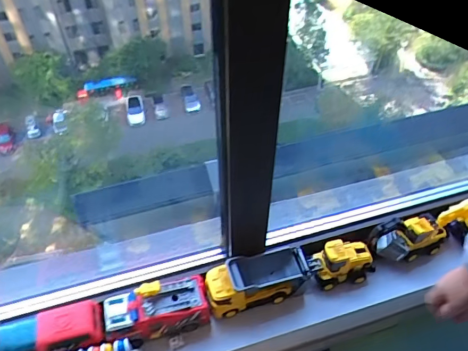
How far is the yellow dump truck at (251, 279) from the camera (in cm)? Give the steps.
Opposite edges: (207, 294), (307, 265)
Real span ≈ 20.7 cm
Span in pixels = √((307 - 207)² + (294 - 265)²) = 104 px
Focal length ≈ 420 px
Distance = focal length × real span / span in pixels = 420 × 20.7 / 104 = 83.6 cm
